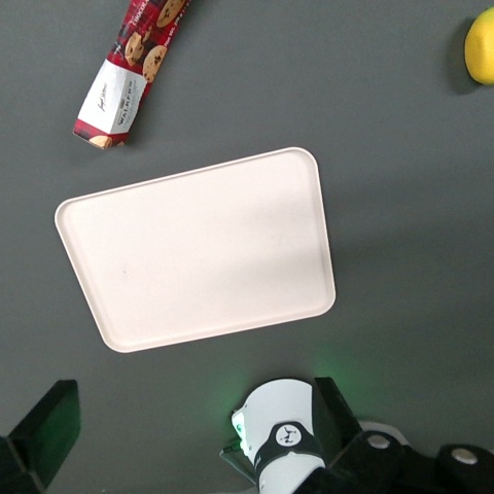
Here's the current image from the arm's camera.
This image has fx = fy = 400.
How far must the end effector travel sideways and vertically to aim directly at the red cookie box at (128, 72)? (in m)
0.092 metres to the left, 0.204 metres up
With a tolerance of 0.04 metres, is the gripper pointed at the cream tray at (199, 247)?
Yep
Report the distance the red cookie box at (128, 72) lies ahead of the fingertips along the gripper's heading. (in m)
0.323 metres
If we only count the gripper's forward direction, how far is the cream tray at (199, 247) from the fingertips? (in m)
0.427 metres
